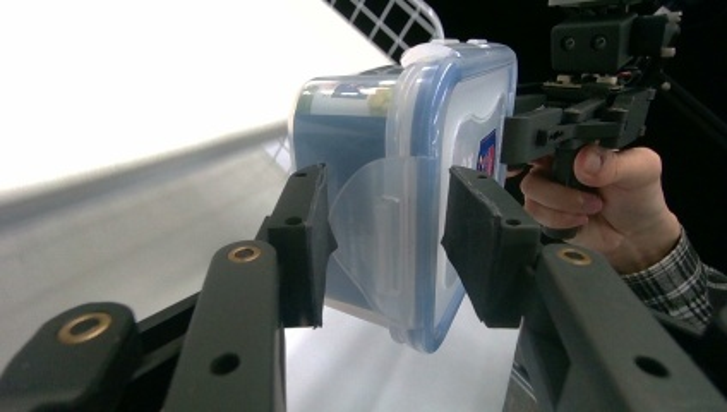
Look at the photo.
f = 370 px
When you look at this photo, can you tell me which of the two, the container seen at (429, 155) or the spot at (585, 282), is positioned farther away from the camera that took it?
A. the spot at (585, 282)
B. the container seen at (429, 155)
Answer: B
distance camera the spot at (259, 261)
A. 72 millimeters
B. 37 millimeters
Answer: A
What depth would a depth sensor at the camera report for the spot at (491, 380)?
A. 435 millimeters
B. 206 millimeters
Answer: A
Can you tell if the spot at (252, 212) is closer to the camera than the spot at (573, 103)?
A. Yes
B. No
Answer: B
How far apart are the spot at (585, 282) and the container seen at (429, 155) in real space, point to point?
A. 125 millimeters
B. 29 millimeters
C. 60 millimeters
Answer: C
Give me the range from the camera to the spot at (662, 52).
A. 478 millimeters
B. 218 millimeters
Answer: B
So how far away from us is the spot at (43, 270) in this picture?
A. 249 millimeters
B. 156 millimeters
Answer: A
